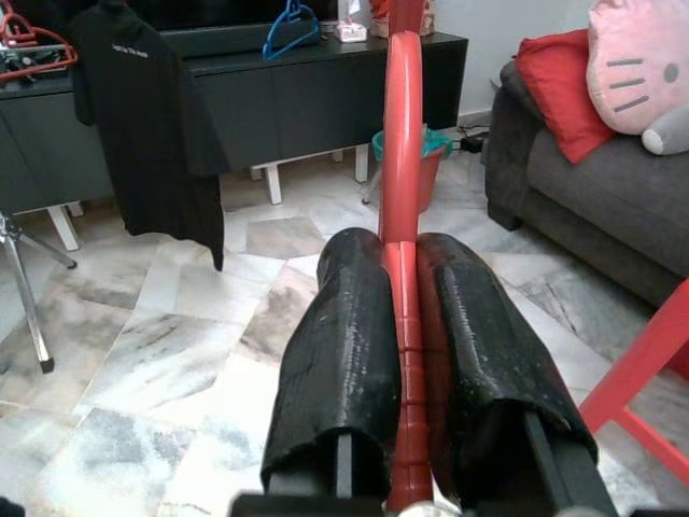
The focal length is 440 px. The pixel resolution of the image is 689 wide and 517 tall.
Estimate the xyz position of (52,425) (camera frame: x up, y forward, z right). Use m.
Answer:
(-0.371, 0.927, -0.628)

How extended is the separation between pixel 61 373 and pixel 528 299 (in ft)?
3.873

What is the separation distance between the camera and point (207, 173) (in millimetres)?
998

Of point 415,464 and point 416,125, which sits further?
point 416,125

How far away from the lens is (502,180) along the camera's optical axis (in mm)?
1345

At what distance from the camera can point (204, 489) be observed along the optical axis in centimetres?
81.4

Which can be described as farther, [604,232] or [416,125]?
[604,232]

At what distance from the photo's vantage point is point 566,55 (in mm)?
1079

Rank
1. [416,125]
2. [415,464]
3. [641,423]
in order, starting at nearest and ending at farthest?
1. [415,464]
2. [416,125]
3. [641,423]

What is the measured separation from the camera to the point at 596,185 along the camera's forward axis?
3.467 ft

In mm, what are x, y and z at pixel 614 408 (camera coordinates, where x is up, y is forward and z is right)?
(-288, 799, 496)

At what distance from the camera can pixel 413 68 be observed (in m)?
0.105

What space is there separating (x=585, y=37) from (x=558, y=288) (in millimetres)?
645

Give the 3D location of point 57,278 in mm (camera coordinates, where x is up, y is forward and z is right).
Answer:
(-77, 1299, -864)

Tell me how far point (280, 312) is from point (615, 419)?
2.562 ft

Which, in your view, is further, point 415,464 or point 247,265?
point 247,265

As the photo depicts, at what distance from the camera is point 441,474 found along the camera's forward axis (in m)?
0.068

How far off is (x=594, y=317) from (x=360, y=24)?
117.6 cm

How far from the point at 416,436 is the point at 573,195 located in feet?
3.961

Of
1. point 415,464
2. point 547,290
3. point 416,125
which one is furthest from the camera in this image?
point 547,290

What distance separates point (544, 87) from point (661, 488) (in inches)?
35.43

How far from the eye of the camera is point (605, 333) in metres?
1.055

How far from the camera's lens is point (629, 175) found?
0.999m
